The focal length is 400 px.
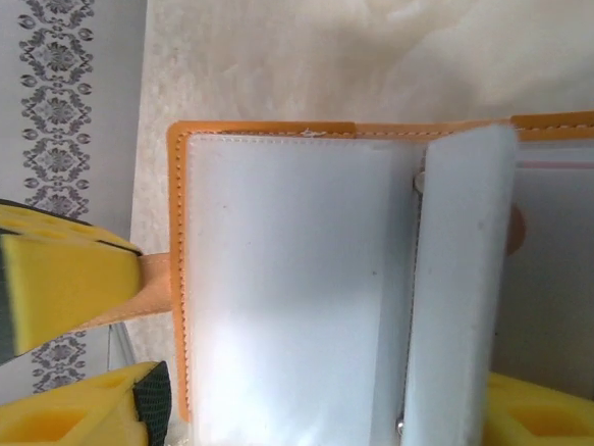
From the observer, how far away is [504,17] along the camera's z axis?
0.098 meters

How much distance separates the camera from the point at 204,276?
11.8 centimetres

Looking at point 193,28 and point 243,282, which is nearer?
point 243,282

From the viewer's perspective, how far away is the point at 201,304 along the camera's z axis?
12.0 cm

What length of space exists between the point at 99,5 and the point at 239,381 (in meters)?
0.485

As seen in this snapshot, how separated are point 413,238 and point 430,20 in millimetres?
67

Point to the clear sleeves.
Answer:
(459, 287)

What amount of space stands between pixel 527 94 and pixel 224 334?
100 mm

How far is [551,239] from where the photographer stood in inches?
3.04

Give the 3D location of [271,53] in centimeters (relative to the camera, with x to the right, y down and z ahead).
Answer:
(-1.2, -8.0, 19.0)

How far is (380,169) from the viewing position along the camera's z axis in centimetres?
9.2

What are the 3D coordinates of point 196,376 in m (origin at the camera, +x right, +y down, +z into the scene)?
(-0.031, 0.047, 0.122)

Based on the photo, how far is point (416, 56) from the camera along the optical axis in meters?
0.120

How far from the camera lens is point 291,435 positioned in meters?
0.109

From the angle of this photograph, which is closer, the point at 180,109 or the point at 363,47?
the point at 363,47

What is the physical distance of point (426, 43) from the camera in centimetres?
11.7

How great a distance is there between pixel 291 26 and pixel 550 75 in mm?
117
